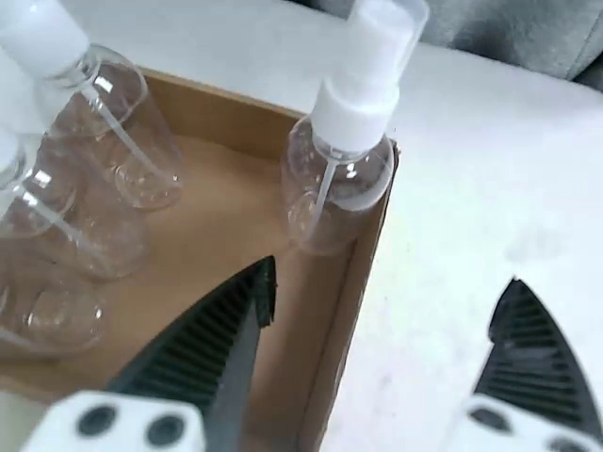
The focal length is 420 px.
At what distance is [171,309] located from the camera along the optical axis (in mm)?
227

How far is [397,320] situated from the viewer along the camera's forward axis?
228 millimetres

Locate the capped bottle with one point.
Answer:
(339, 180)

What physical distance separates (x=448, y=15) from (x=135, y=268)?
0.861ft

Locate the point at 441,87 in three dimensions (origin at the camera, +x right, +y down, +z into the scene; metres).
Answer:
(0.088, -0.093, 0.285)

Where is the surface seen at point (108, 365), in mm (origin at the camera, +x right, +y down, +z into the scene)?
(-101, 70, 215)

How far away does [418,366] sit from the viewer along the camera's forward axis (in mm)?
221

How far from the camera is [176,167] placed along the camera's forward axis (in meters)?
0.248

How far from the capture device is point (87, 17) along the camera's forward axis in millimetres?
311

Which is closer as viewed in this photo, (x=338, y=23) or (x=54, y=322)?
(x=54, y=322)

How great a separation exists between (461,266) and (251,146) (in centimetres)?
14.0

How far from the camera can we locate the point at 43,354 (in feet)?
0.699

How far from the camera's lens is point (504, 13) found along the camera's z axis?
11.23 inches

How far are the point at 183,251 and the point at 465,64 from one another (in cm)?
22.4

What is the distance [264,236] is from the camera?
0.799ft

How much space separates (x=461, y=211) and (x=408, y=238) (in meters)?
0.038

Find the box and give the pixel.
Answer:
(353,283)
